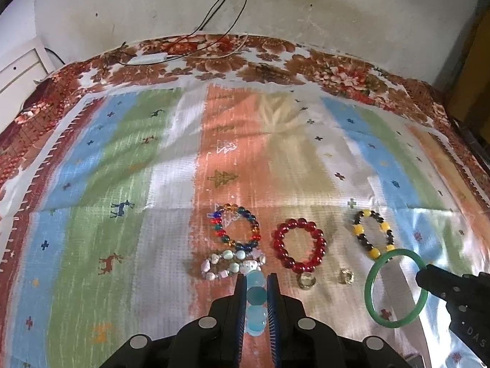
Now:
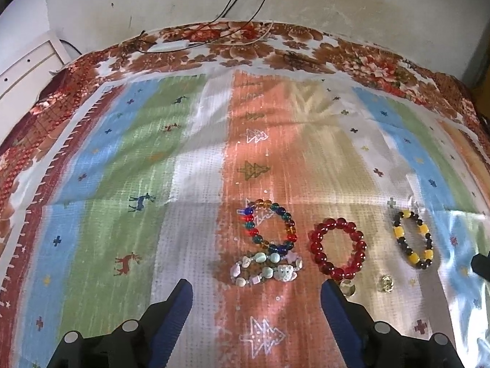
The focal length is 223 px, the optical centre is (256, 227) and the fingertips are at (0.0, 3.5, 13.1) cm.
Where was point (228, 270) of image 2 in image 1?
[199, 266]
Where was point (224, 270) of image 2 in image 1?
[196, 267]
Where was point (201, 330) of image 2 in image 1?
[177, 320]
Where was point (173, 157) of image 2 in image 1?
[150, 167]
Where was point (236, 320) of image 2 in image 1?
[207, 310]
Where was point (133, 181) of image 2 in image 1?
[114, 189]
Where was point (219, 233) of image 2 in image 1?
[191, 234]
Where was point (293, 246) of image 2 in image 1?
[257, 244]
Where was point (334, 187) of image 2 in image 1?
[297, 191]
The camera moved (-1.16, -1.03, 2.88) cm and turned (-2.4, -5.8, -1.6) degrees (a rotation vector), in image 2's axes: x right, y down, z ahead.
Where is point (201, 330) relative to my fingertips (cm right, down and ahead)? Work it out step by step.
In image 1: (177, 320)
Lens distortion: large, but it mostly cancels out here
With the camera's turn undone = (177, 320) rotated by (2.4, 5.8, 1.6) degrees = (200, 305)
Parallax in y = 305 - 330 = -25 px
Pixels from centre = 305 - 227 = 78 px
Depth = (focal length * move down - pixels from centre * move ahead) / parallax = (223 * (-1.03) - 78 * 2.88) / (-25) = (-229.69 - 224.64) / (-25) = -454.33 / (-25) = 18.2 cm
Right of the camera: about -4.9 cm
Down from the camera: about 9.2 cm
Offset = (right, down, depth) - fingertips = (-4.9, 9.2, 18.2) - (0.0, 3.5, 13.1) = (-4.9, 5.7, 5.1) cm
Would closing now pinch that exact spot? no
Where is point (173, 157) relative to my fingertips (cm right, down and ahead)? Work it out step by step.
In image 1: (150, 167)
Lens distortion: too large to triangulate
Depth by eye: about 28.6 cm
Right of the camera: about -11.6 cm
Down from the camera: about -9.9 cm
Offset = (right, down, depth) - fingertips = (-11.6, -9.9, 28.6) - (0.0, 3.5, 13.1) = (-11.6, -13.4, 15.5) cm
Would closing now pinch that exact spot? no
